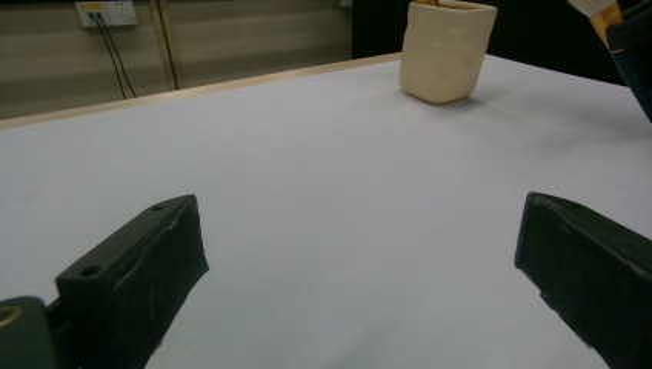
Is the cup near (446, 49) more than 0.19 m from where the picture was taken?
yes
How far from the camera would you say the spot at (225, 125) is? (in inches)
14.0 in
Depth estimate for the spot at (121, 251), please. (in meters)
0.060 m
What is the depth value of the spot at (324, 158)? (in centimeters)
30.4 cm
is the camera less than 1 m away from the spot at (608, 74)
yes
